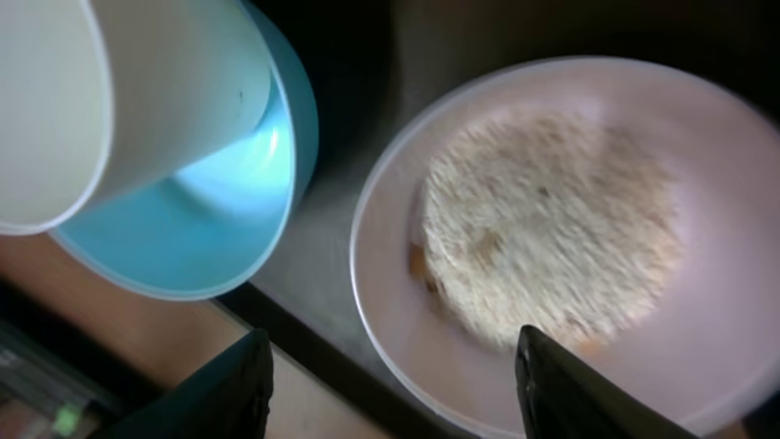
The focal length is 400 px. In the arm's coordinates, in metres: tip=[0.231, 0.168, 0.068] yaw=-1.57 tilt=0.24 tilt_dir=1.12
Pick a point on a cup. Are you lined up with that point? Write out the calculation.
Cup: at (137, 77)
Spot straight below the gripper: (428, 242)
Error right in the picture ≈ -0.051 m
Error up in the picture ≈ 0.064 m
Picture right, in the arm's axes = (cos(yaw), sin(yaw)) = (cos(-1.57), sin(-1.57)) = (0.001, -1.000)
Picture up, in the arm's axes = (-sin(yaw), cos(yaw)) = (1.000, 0.001)
Move = error right * picture right + error up * picture up = -0.051 * (0.001, -1.000) + 0.064 * (1.000, 0.001) = (0.064, 0.051) m
Target = tip + move = (0.231, 0.168) + (0.064, 0.051) = (0.295, 0.219) m
Distance to move = sqrt(0.064^2 + 0.051^2) = 0.082 m
Lined up (within 0.02 m)? 0.082 >= 0.02, so no
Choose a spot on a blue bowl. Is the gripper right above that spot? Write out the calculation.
Blue bowl: at (177, 239)
Spot straight below the gripper: (428, 242)
Error right in the picture ≈ -0.106 m
Error up in the picture ≈ -0.001 m
Picture right, in the arm's axes = (cos(yaw), sin(yaw)) = (cos(-1.57), sin(-1.57)) = (0.001, -1.000)
Picture up, in the arm's axes = (-sin(yaw), cos(yaw)) = (1.000, 0.001)
Move = error right * picture right + error up * picture up = -0.106 * (0.001, -1.000) + (-0.001) * (1.000, 0.001) = (-0.001, 0.106) m
Target = tip + move = (0.231, 0.168) + (-0.001, 0.106) = (0.230, 0.274) m
Distance to move = sqrt((-0.001)^2 + 0.106^2) = 0.106 m
Lined up (within 0.02 m)? 0.106 >= 0.02, so no
